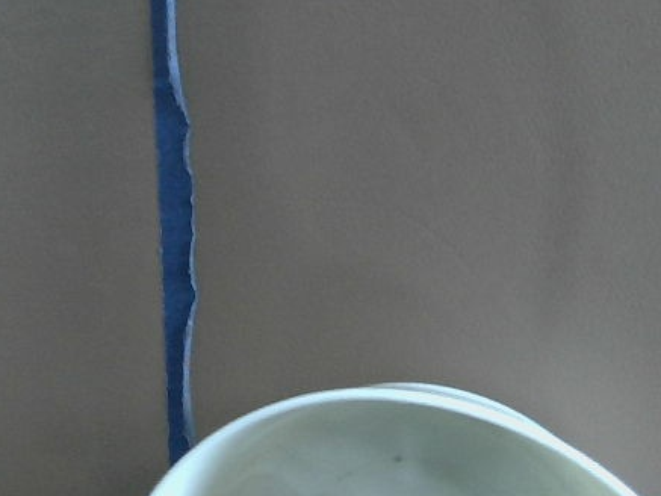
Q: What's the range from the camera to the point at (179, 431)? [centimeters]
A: 19.3 cm.
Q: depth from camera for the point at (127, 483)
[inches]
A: 7.8 in.
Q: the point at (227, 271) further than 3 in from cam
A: Yes.
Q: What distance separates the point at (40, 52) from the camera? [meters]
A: 0.191 m.
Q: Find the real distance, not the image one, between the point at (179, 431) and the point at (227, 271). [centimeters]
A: 4.8 cm.
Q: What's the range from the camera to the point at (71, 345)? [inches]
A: 7.8 in.
